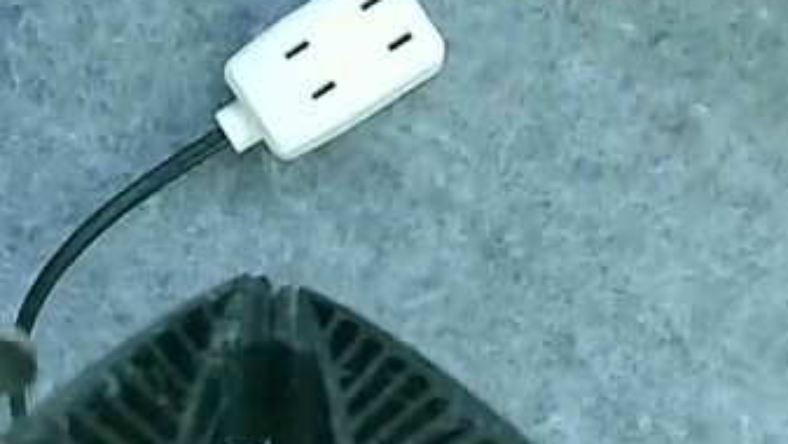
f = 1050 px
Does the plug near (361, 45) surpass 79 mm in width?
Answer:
No.
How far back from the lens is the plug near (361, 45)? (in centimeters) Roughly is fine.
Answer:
25 cm.
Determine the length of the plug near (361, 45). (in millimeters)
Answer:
57 mm.
